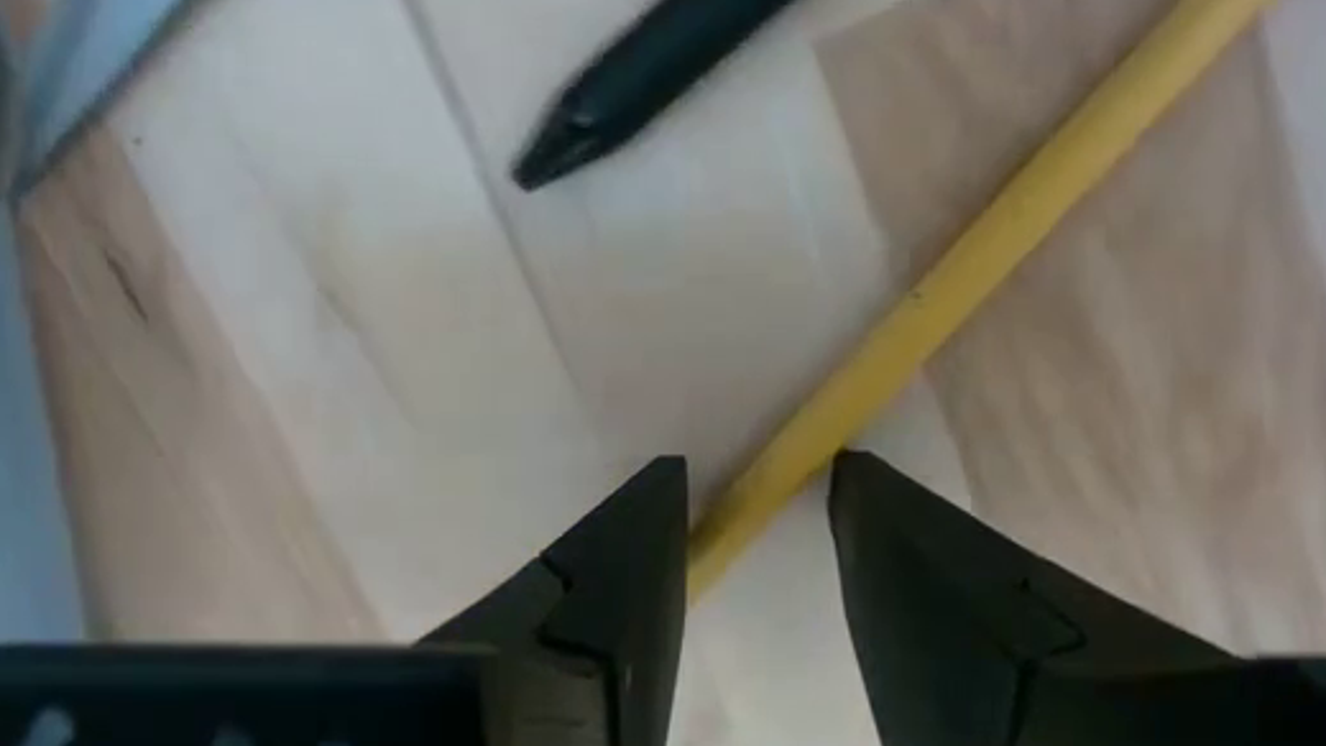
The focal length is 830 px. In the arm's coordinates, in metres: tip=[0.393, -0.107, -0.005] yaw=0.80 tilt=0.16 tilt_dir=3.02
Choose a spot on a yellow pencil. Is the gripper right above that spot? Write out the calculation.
Yellow pencil: pixel (1069, 164)
Spot straight below the gripper: (767, 494)
Error right in the image ≈ 0.034 m
Error up in the image ≈ 0.043 m
Image right, in the arm's axes = (cos(yaw), sin(yaw)) = (cos(0.80), sin(0.80)) = (0.697, 0.717)
Image up, in the arm's axes = (-sin(yaw), cos(yaw)) = (-0.717, 0.697)
Move = error right × image right + error up × image up = 0.034 × (0.697, 0.717) + 0.043 × (-0.717, 0.697) = (-0.007, 0.054) m
New position = tip + move = (0.393, -0.107) + (-0.007, 0.054) = (0.386, -0.053) m
Distance to move = √((-0.007)² + 0.054²) = 0.054 m
Lined up (within 0.02 m)? 0.054 ≥ 0.02, so no
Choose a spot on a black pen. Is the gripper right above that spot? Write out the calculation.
Black pen: pixel (711, 11)
Spot straight below the gripper: (767, 494)
Error right in the image ≈ -0.007 m
Error up in the image ≈ 0.059 m
Image right, in the arm's axes = (cos(yaw), sin(yaw)) = (cos(0.80), sin(0.80)) = (0.697, 0.717)
Image up, in the arm's axes = (-sin(yaw), cos(yaw)) = (-0.717, 0.697)
Move = error right × image right + error up × image up = -0.007 × (0.697, 0.717) + 0.059 × (-0.717, 0.697) = (-0.047, 0.036) m
New position = tip + move = (0.393, -0.107) + (-0.047, 0.036) = (0.346, -0.071) m
Distance to move = √((-0.047)² + 0.036²) = 0.059 m
Lined up (within 0.02 m)? 0.059 ≥ 0.02, so no
